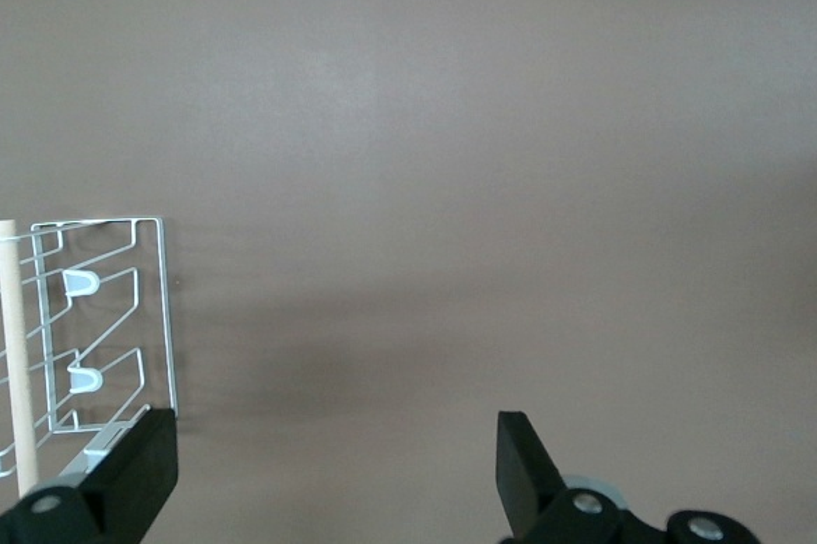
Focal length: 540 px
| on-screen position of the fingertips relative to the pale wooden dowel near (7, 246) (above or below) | Below |
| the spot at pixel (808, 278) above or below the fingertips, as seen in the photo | Above |
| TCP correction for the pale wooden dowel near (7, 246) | Left 26.5 cm, up 1.7 cm |
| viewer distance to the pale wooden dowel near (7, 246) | 40.4 cm |
